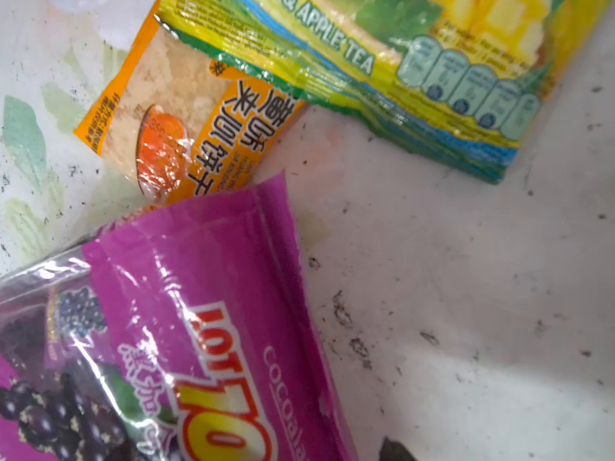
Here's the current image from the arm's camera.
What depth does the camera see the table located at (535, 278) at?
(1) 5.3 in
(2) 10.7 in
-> 1
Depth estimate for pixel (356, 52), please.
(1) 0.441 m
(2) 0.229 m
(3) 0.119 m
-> 3
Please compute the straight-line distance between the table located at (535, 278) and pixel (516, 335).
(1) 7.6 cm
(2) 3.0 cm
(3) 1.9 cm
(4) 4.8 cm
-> 3
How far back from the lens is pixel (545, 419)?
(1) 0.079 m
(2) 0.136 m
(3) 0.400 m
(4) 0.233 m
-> 2
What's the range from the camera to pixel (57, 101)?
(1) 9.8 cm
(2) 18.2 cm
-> 2
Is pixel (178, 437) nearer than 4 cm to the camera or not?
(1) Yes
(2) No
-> 2
